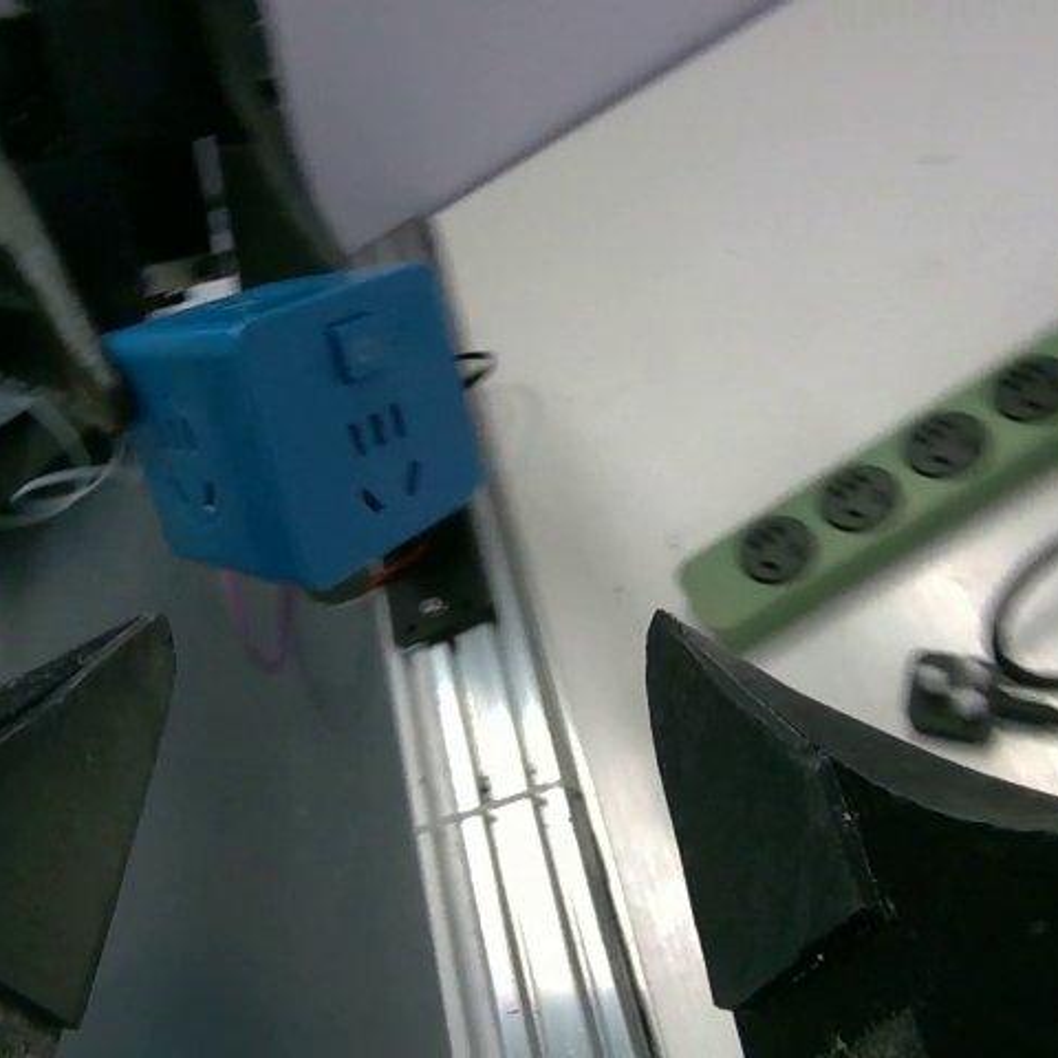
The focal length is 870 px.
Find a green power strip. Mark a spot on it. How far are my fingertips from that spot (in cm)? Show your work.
Where the fingertips would meet: pixel (405, 632), depth ≈ 14.9 cm
Green power strip: pixel (1043, 402), depth ≈ 38.6 cm
Forward = object depth - fingertip depth = 38.6 - 14.9 = 23.7 cm
Right of the fingertips ≈ 27.9 cm
Down from the fingertips ≈ -7.4 cm
Distance = √(forward² + right² + down²) = √(23.7² + 27.9² + (-7.4)²) = 37.3 cm
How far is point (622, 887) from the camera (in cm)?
41.2
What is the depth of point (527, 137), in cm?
71.0
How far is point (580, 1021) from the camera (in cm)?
39.1
